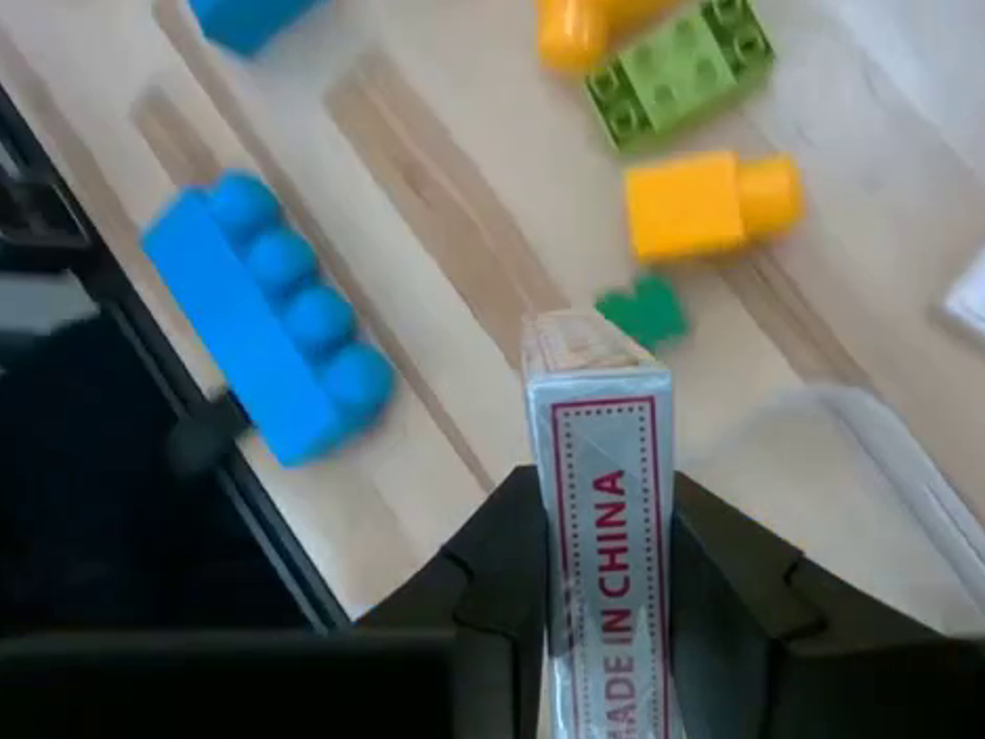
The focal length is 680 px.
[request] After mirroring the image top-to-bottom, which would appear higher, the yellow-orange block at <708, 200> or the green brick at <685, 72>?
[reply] The yellow-orange block.
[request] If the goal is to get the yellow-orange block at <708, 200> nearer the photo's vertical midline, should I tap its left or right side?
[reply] Right.
